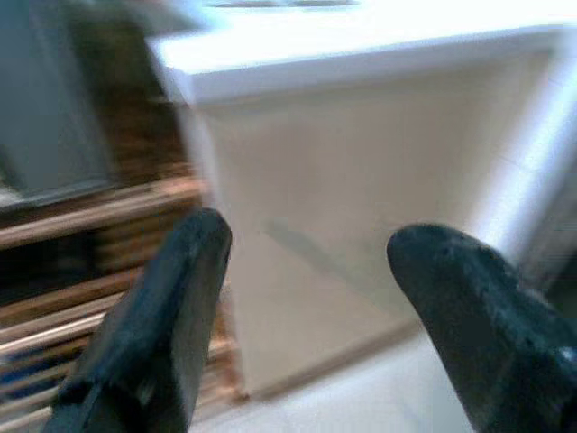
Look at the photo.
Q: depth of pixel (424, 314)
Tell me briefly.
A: The camera is separated from pixel (424, 314) by 8.5 cm.
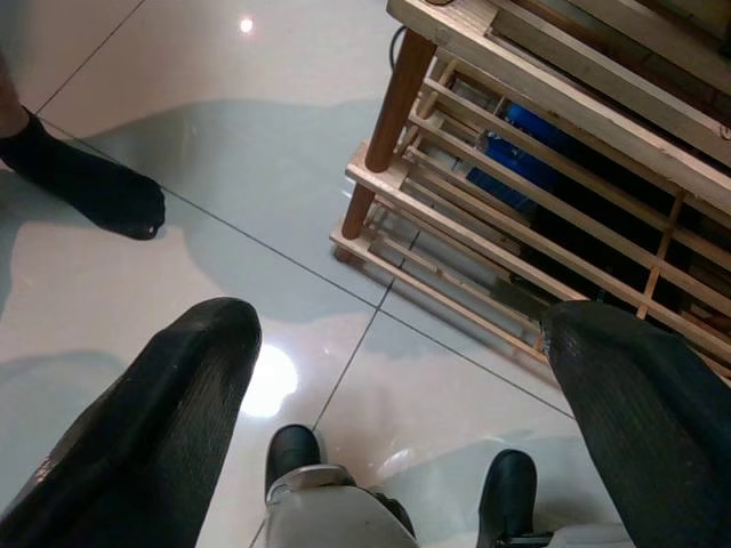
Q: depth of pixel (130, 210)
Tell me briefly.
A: The camera is separated from pixel (130, 210) by 63.6 cm.
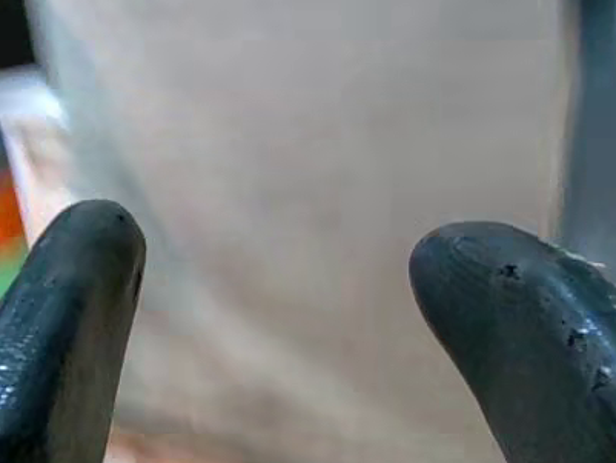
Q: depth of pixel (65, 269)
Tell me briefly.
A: The camera is separated from pixel (65, 269) by 7.0 cm.
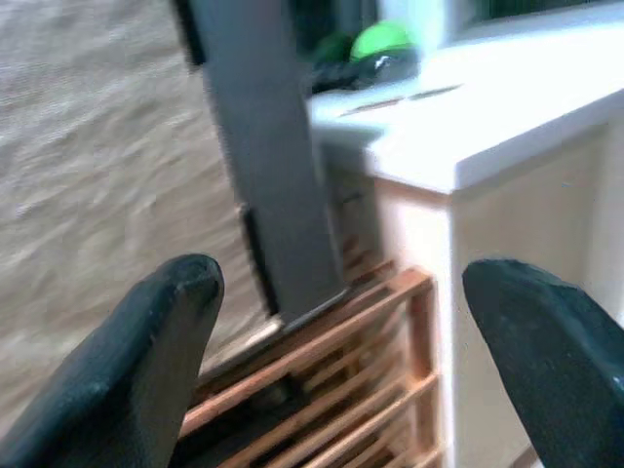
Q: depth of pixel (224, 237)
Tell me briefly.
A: The camera is separated from pixel (224, 237) by 36.8 cm.
